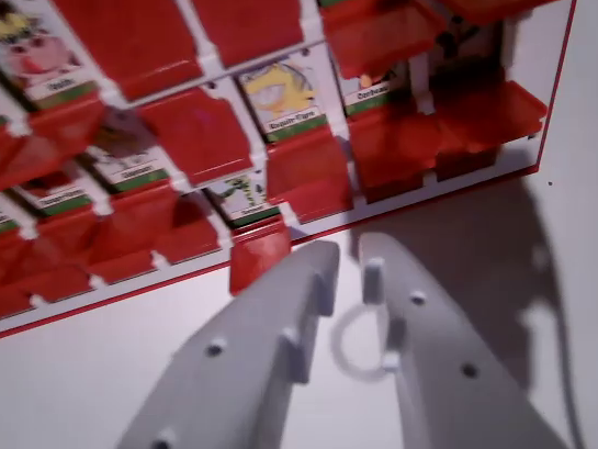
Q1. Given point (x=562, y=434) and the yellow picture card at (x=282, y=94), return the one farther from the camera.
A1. point (x=562, y=434)

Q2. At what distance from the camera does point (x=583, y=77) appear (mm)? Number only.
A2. 167

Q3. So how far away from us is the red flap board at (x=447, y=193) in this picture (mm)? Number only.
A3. 169

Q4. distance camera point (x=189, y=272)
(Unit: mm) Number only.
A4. 185

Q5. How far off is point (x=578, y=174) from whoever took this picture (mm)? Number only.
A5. 172

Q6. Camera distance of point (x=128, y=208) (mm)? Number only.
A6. 146

